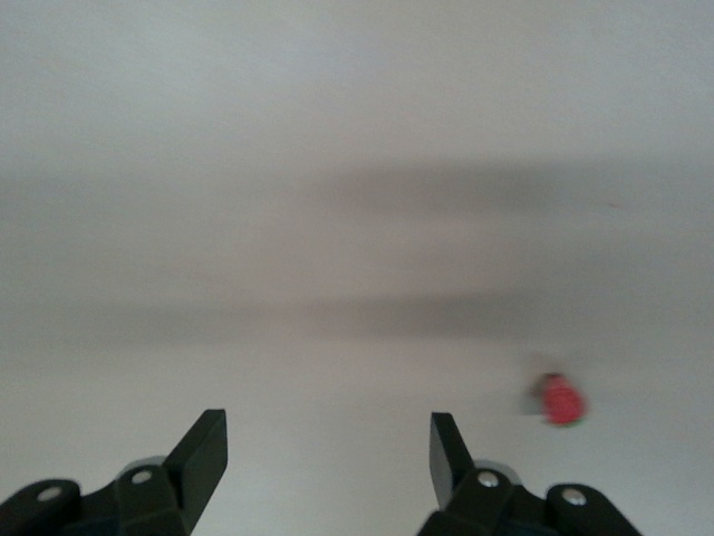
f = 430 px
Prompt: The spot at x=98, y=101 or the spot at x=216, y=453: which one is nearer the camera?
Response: Closer: the spot at x=216, y=453

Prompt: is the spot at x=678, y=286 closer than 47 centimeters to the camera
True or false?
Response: true

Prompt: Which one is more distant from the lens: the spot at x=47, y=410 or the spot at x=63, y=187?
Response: Looks like the spot at x=47, y=410.

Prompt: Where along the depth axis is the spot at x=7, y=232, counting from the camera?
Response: That's 29 centimeters.

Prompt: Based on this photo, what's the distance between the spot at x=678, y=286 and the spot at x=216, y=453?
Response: Around 31 centimeters, point to point.

